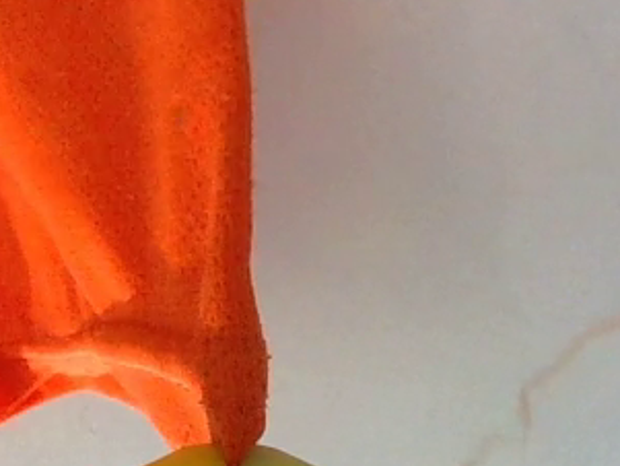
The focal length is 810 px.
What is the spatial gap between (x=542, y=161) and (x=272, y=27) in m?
0.069

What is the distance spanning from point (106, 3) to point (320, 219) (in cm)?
7.4

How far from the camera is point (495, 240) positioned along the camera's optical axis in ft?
0.640

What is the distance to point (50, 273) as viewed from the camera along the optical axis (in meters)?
0.172

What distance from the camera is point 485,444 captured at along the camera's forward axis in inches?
8.09

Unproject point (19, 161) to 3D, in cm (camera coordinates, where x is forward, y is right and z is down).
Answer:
(16.2, -6.0, -1.5)

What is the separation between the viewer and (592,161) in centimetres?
18.9

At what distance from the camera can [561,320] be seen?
197mm

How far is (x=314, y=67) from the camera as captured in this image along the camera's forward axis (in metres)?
0.191

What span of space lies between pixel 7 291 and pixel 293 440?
8.2 centimetres

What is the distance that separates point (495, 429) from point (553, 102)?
0.261 ft

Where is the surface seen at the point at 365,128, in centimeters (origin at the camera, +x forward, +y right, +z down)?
(19.3, 1.3, -2.5)

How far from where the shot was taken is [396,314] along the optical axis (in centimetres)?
20.1

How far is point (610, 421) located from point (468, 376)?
0.112 ft

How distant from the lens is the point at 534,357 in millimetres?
200

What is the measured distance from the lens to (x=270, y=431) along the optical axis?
0.212 m

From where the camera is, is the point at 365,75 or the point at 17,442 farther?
the point at 17,442

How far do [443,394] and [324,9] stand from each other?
97mm

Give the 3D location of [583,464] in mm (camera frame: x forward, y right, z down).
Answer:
(204, 65, 55)
